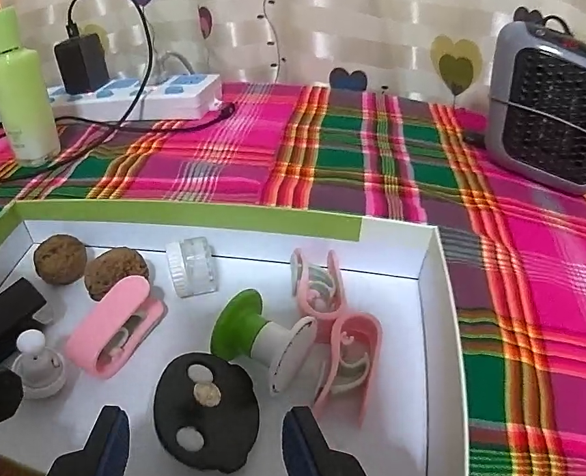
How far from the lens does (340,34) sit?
0.45 metres

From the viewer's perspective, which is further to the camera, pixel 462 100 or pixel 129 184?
pixel 462 100

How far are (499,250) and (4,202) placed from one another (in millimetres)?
361

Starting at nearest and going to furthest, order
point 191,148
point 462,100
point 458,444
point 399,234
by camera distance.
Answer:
point 458,444 < point 399,234 < point 191,148 < point 462,100

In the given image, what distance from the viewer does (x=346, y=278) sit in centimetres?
21.3

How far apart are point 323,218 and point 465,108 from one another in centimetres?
36.0

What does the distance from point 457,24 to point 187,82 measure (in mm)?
318

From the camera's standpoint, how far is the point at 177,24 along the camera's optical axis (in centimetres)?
48.9

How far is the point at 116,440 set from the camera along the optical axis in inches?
3.44

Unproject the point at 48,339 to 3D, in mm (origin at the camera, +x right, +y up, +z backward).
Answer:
(-118, -47, -175)

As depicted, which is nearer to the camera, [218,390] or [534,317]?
[218,390]

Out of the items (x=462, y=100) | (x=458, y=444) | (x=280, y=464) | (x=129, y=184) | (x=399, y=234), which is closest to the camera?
(x=458, y=444)

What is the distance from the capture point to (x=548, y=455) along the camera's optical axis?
0.14 metres

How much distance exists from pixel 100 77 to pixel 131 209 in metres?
0.29

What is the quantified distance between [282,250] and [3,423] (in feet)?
0.52

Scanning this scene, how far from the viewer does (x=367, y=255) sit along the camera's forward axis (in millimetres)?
209

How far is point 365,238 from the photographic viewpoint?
0.20 metres

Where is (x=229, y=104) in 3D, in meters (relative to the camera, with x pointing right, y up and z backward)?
(-0.057, 0.132, -0.397)

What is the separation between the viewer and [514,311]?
0.668 ft

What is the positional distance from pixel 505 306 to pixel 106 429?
0.20 meters

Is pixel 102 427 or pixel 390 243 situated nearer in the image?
pixel 102 427

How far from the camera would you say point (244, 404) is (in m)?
0.14

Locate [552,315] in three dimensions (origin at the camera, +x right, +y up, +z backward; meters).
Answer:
(0.150, -0.035, -0.203)
